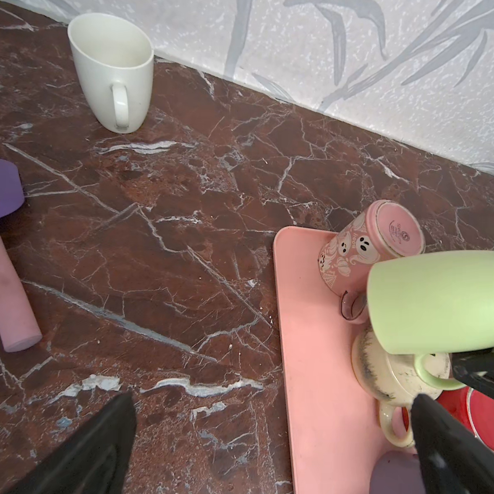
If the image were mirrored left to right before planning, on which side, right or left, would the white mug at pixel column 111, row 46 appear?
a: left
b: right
b: right
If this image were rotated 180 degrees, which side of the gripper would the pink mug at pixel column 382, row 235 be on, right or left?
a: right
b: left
b: left
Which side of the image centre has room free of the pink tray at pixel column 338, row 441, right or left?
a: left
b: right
a: left
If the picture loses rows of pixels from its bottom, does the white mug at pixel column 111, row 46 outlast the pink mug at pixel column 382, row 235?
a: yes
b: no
a: yes
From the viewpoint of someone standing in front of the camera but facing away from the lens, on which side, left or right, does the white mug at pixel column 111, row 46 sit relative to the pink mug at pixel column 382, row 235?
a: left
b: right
a: left
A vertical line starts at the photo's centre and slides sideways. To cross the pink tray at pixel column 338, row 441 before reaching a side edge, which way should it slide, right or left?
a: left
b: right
b: right
